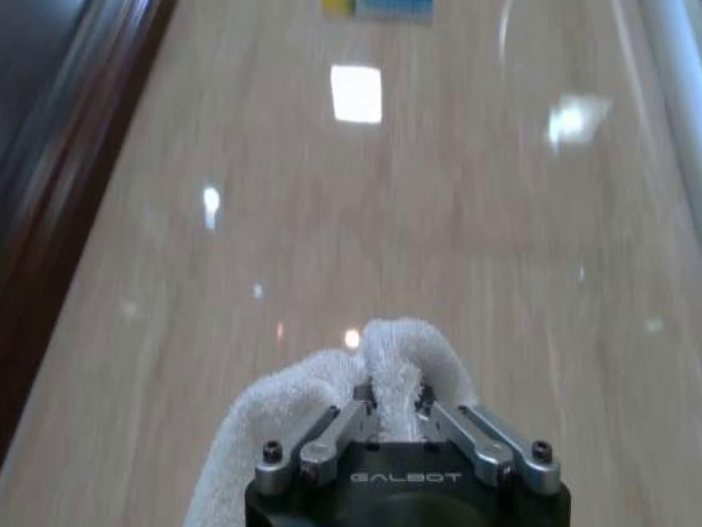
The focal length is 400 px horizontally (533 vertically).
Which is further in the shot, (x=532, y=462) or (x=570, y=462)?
(x=570, y=462)

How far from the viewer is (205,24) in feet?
1.451

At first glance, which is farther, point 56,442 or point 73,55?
point 73,55

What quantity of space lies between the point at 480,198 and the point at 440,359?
0.173 m

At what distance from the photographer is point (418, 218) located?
337 mm

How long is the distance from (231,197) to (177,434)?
5.97 inches

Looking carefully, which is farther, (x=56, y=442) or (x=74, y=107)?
(x=74, y=107)

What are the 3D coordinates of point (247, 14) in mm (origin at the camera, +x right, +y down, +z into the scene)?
(-112, -205, 446)

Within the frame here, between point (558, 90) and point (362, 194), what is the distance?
209 millimetres

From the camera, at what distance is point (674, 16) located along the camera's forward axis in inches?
15.03

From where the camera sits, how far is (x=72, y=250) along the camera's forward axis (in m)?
0.330

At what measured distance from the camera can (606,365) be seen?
28.0 centimetres

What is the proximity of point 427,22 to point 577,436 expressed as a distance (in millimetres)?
333

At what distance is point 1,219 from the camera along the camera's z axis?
0.337 meters

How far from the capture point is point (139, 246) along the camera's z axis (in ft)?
1.126

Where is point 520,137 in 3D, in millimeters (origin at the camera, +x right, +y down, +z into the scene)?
(157, -87, 360)

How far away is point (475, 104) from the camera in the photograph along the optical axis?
0.379 m

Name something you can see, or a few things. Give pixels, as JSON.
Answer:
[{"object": "towel", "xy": [302, 413]}]
